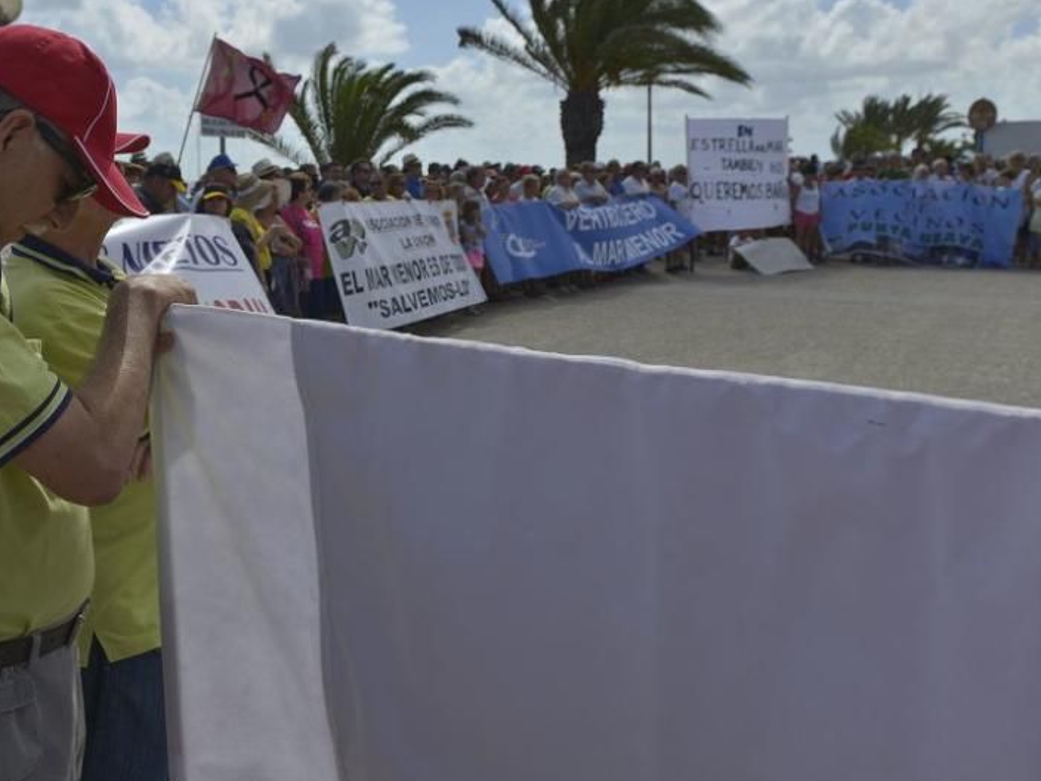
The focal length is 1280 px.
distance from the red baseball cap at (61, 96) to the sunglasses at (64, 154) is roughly 0.2 feet
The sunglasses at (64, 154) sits 4.7 feet from the camera.
